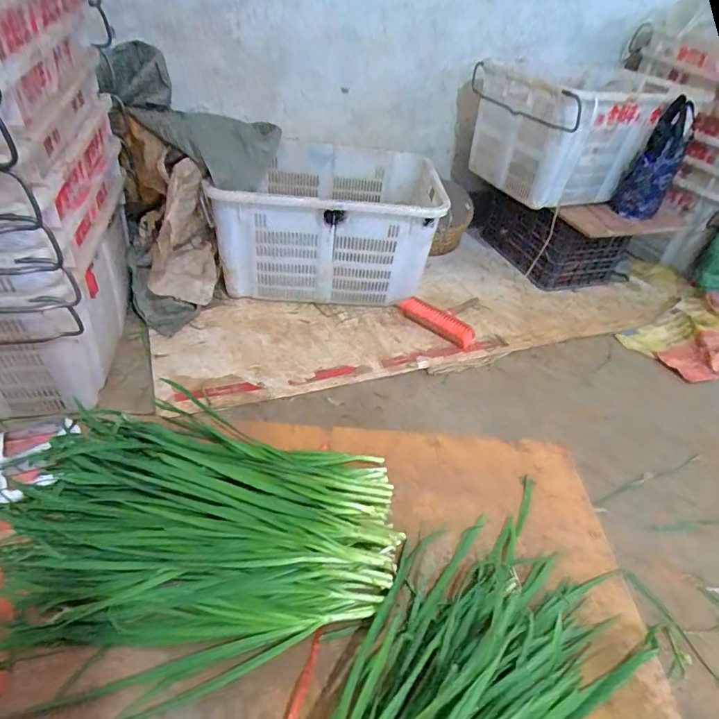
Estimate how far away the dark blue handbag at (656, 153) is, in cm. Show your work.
Opposite edges: (693, 102), (622, 217)
Physical size ~ 44.9 cm
Size in the image = sqrt((693 - 622)**2 + (217 - 102)**2) = 135 px
Focal length ~ 470 px
Depth = focal length * physical size / size in the image = 470 * 44.9 / 135 = 156.3 cm
